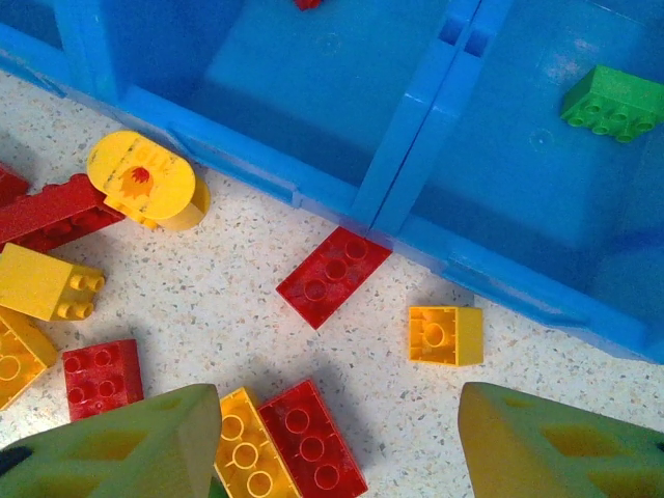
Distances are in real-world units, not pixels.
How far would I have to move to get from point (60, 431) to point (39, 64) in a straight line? about 0.211 m
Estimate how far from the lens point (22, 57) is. about 0.205 m
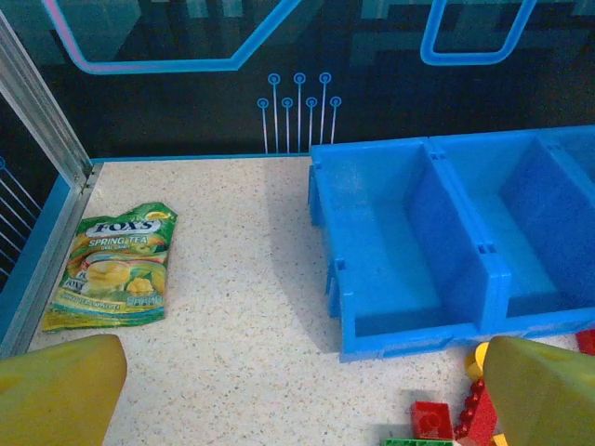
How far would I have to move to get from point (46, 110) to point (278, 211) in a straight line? about 0.360 m
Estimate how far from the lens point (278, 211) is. about 0.527 m
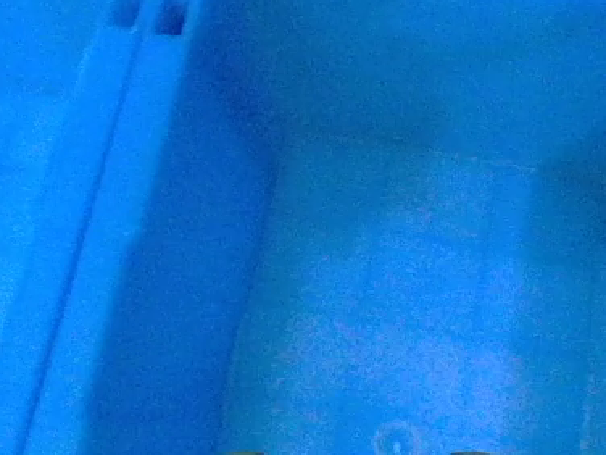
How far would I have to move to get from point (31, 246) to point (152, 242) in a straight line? about 0.024 m
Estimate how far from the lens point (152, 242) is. about 0.142 m
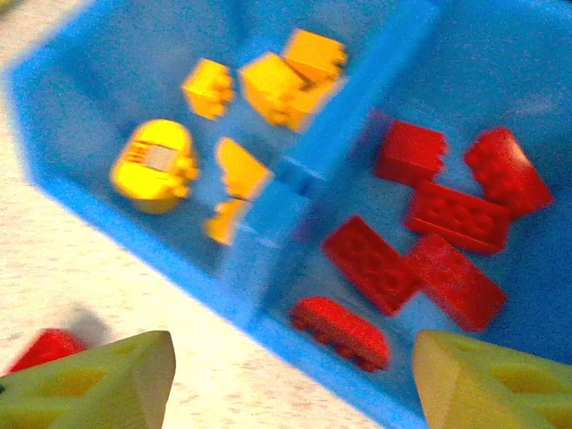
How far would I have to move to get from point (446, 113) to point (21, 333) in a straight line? about 0.344 m
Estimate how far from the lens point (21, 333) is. about 0.235 m
